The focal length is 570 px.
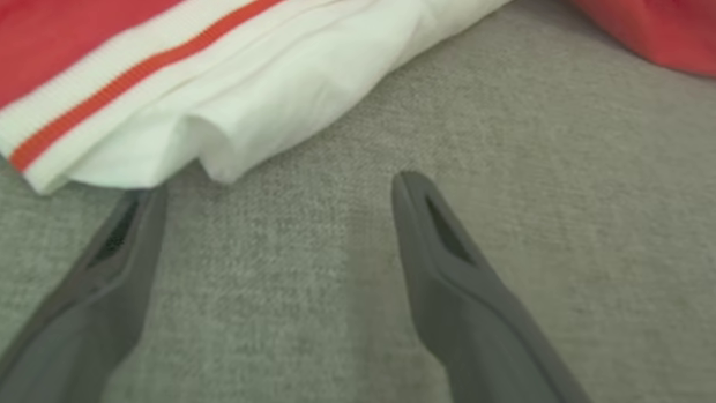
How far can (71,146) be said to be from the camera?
88 millimetres

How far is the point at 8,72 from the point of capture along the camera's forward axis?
0.089 metres

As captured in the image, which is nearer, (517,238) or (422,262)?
(422,262)

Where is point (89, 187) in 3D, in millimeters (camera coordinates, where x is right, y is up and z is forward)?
(-47, 2, 94)

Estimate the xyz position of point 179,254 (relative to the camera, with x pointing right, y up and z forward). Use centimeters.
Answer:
(-3.1, -0.9, 9.5)

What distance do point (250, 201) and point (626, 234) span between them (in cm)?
9.2

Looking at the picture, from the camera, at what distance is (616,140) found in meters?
0.164

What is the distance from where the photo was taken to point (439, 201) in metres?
0.100

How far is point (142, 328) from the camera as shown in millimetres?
85

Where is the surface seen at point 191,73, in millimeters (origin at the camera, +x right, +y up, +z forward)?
(-31, 24, 102)

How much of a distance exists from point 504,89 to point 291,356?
0.318 feet

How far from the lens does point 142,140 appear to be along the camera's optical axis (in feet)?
0.301

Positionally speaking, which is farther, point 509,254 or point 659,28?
point 659,28

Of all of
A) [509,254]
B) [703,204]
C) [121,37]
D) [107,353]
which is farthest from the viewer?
[703,204]

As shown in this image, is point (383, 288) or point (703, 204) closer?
point (383, 288)

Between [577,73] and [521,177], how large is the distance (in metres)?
0.055

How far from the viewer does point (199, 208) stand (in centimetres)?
10.1

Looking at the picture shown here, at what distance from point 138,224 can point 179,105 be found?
0.022 m

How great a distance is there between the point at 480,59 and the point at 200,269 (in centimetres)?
10.3

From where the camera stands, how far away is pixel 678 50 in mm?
202

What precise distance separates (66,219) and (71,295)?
0.063ft

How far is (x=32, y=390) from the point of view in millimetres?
63

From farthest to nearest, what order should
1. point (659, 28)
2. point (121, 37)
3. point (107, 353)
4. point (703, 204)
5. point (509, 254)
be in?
point (659, 28) → point (703, 204) → point (509, 254) → point (121, 37) → point (107, 353)
